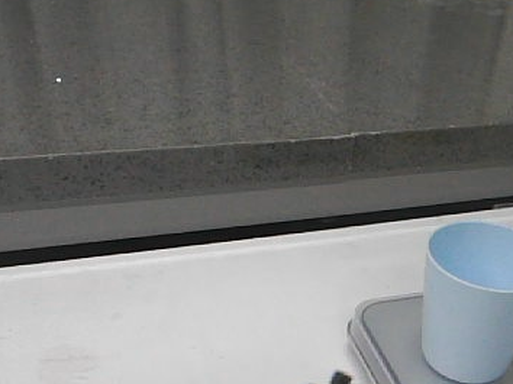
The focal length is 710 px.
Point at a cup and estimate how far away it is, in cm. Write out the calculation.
Position in the image: (489, 273)
Edges: (473, 383), (495, 224)
Apparent span = sqrt((495 - 473)^2 + (383 - 224)^2) = 161 px
Physical span ≈ 10.0 cm
Distance from the camera = focal length * physical span / apparent span = 710 * 10.0 / 161 = 44.1 cm
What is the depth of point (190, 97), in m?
0.64
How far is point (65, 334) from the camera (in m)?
0.51
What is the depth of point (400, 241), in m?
0.66
